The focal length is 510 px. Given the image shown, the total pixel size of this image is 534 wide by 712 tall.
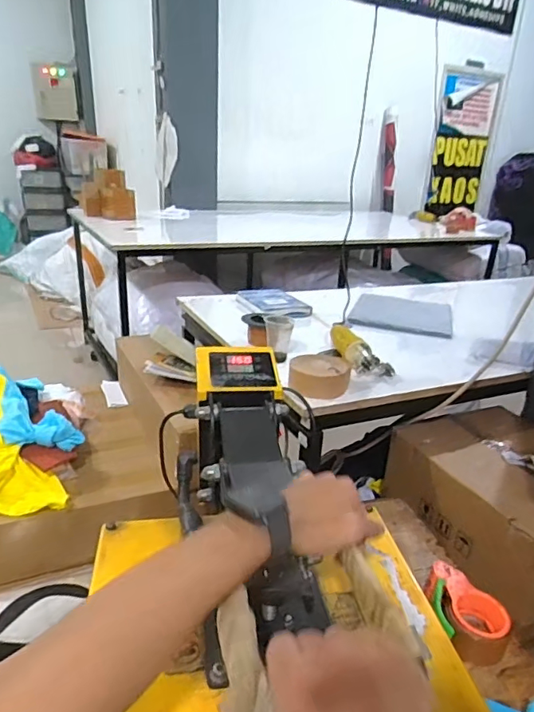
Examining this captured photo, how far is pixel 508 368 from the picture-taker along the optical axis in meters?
1.202

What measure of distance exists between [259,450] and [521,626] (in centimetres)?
61.9

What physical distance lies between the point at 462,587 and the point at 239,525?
53.4 centimetres

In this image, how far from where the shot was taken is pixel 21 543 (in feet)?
3.348

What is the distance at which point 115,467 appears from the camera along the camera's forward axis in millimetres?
1184

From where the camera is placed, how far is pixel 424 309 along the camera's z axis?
1633 mm

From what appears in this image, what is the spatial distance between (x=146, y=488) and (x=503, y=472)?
2.420 feet

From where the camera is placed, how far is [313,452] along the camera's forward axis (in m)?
0.985

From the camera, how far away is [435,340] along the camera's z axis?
1501mm

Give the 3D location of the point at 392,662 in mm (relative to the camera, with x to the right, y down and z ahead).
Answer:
(75, 182, 290)

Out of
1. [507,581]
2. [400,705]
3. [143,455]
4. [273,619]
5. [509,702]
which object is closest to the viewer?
[400,705]

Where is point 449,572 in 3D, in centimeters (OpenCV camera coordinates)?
(28.5, 33.8, 76.9)

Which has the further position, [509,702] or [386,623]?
[509,702]

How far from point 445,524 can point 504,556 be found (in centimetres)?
13.9

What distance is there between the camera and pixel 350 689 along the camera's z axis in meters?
0.273

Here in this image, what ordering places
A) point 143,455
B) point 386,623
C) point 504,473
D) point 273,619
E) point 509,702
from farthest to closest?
point 143,455 > point 504,473 > point 509,702 > point 273,619 > point 386,623

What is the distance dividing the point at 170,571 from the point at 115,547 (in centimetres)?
33.7

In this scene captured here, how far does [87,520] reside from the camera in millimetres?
1062

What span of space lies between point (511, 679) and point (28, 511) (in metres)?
0.893

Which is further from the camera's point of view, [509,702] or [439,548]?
[439,548]

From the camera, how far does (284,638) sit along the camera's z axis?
0.321 meters

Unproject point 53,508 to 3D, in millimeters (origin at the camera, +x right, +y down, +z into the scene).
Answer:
(-424, 303, 1015)

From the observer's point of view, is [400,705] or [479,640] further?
[479,640]
